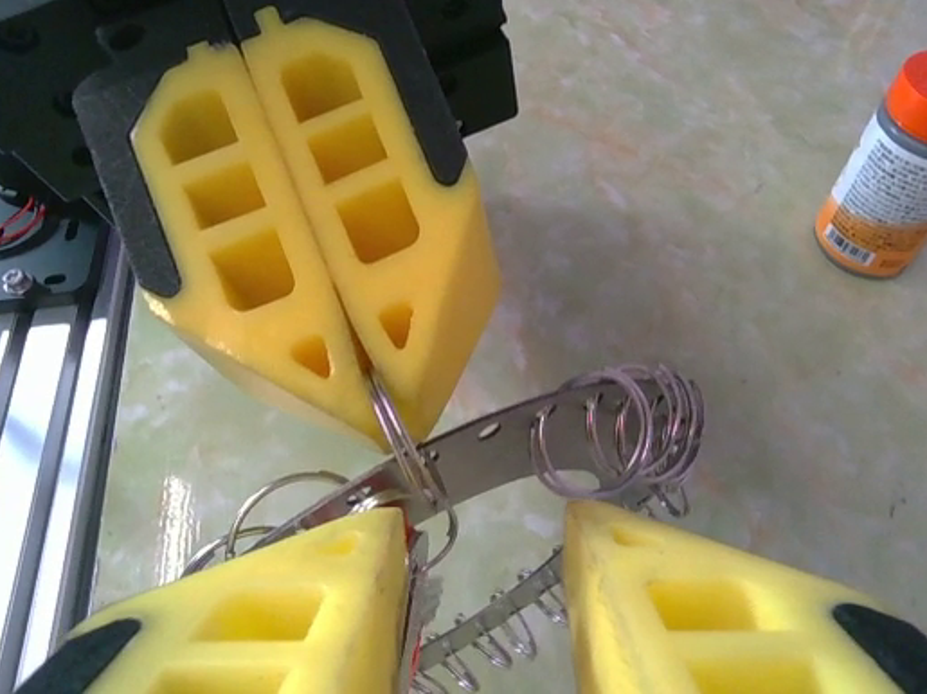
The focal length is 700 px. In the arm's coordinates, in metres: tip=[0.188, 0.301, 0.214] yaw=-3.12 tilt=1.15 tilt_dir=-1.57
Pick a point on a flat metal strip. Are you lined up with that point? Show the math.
Flat metal strip: pixel (476, 448)
Spot straight below the gripper: below the image
Gap right in the image ~ -0.001 m
Gap up in the image ~ 0.018 m
Image right, in the arm's axes = (cos(yaw), sin(yaw)) = (cos(-3.12), sin(-3.12)) = (-1.000, -0.022)
Image up, in the arm's axes = (-sin(yaw), cos(yaw)) = (0.022, -1.000)
Move = gap right * image right + gap up * image up = -0.001 * (-1.000, -0.022) + 0.018 * (0.022, -1.000) = (0.001, -0.018) m
Target = tip + move = (0.188, 0.301) + (0.001, -0.018) = (0.189, 0.283) m
Distance to move = sqrt(0.001**2 + (-0.018)**2) = 0.018 m
Lined up (within 0.02 m)? 0.018 < 0.02, so yes
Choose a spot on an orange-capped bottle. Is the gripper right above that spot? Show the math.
Orange-capped bottle: pixel (917, 175)
Spot straight below the gripper: below the image
Gap right in the image ~ 0.205 m
Gap up in the image ~ 0.202 m
Image right, in the arm's axes = (cos(yaw), sin(yaw)) = (cos(-3.12), sin(-3.12)) = (-1.000, -0.022)
Image up, in the arm's axes = (-sin(yaw), cos(yaw)) = (0.022, -1.000)
Move = gap right * image right + gap up * image up = 0.205 * (-1.000, -0.022) + 0.202 * (0.022, -1.000) = (-0.201, -0.207) m
Target = tip + move = (0.188, 0.301) + (-0.201, -0.207) = (-0.013, 0.094) m
Distance to move = sqrt((-0.201)**2 + (-0.207)**2) = 0.289 m
Lined up (within 0.02 m)? 0.289 >= 0.02, so no
